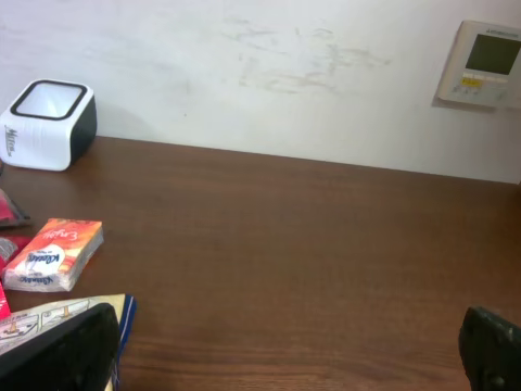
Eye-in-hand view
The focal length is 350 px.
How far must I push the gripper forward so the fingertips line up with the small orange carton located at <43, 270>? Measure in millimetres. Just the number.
158
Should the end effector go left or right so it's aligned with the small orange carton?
left
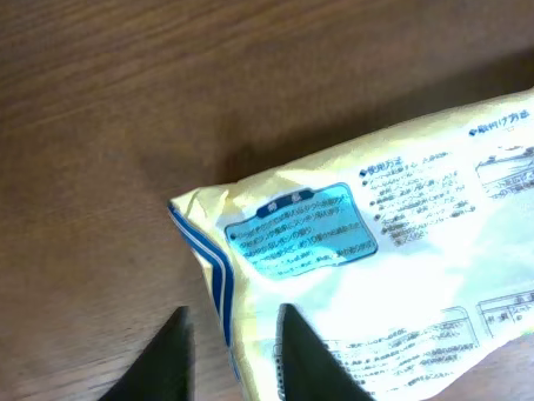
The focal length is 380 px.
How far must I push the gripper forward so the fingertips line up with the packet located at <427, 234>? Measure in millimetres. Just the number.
61
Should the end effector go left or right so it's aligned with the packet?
right
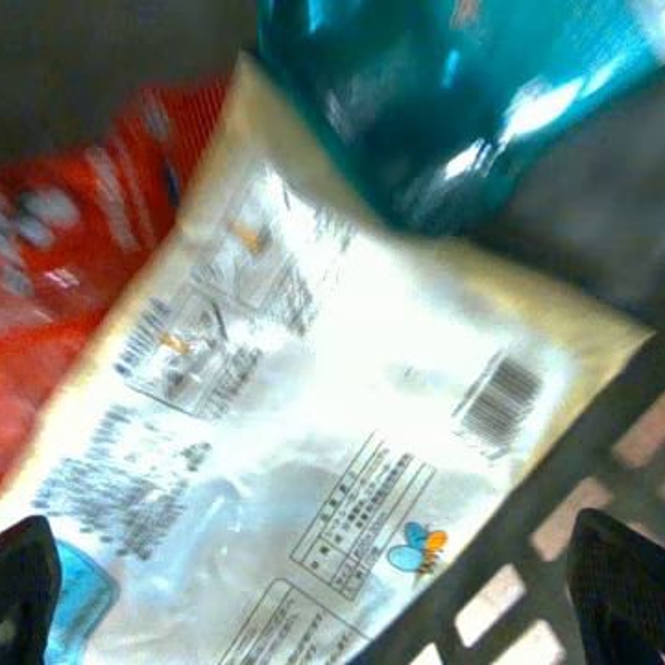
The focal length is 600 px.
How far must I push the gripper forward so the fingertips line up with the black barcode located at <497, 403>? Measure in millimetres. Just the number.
60
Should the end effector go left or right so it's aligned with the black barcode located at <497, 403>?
right
